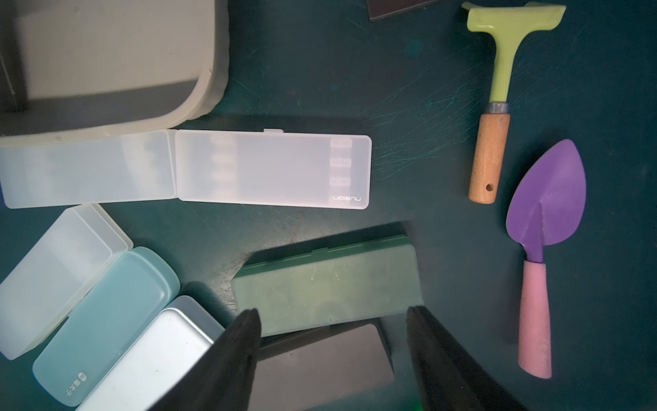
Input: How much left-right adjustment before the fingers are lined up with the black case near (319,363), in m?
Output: 0.014 m to the left
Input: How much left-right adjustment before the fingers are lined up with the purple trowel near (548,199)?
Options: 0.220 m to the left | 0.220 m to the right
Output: 0.220 m to the right
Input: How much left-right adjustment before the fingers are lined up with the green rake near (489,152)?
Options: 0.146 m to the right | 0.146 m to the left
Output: 0.146 m to the right
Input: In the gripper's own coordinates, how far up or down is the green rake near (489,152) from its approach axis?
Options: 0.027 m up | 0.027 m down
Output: 0.027 m up
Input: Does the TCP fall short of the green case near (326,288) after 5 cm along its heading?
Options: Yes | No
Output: Yes
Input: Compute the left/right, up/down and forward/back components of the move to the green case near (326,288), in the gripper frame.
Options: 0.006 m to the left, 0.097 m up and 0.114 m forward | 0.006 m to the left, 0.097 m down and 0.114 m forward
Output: 0.006 m to the left, 0.097 m down and 0.114 m forward
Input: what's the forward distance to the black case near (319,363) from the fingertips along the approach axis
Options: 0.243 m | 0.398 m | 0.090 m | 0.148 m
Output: 0.090 m
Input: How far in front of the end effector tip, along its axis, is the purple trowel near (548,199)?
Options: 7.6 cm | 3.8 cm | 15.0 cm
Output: 15.0 cm
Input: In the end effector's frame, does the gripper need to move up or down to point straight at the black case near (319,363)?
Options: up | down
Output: down
